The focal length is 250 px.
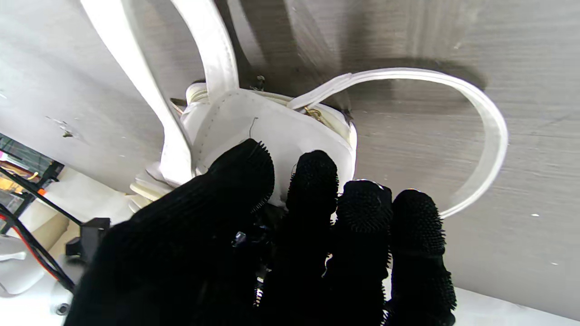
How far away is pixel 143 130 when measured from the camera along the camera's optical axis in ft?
1.057

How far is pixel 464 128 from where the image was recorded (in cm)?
14.0

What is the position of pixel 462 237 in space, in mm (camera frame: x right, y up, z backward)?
(204, -74, -281)

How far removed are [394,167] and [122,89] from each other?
262 mm

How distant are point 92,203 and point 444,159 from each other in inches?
41.38

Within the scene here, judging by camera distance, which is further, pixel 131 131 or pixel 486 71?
pixel 131 131

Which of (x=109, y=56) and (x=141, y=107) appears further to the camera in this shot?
(x=141, y=107)

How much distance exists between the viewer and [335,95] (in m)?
0.151

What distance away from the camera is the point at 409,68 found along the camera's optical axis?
0.118 meters

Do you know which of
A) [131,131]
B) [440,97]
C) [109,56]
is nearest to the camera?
[440,97]

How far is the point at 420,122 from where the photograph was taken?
148mm

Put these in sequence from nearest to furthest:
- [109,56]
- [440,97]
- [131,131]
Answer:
[440,97] < [109,56] < [131,131]

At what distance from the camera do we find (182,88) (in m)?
0.203

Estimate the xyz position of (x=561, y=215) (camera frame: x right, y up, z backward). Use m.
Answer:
(0.207, -0.031, -0.180)

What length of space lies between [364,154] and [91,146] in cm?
55.6

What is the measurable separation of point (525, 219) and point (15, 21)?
0.444 m

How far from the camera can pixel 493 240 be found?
0.259m

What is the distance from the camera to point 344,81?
0.443 feet

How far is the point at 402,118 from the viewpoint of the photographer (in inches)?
5.90

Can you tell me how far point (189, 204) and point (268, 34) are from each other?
0.336 feet

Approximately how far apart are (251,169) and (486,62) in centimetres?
10.9

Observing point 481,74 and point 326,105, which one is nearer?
point 481,74

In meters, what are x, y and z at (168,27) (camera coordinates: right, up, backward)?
(-0.069, 0.087, -0.148)
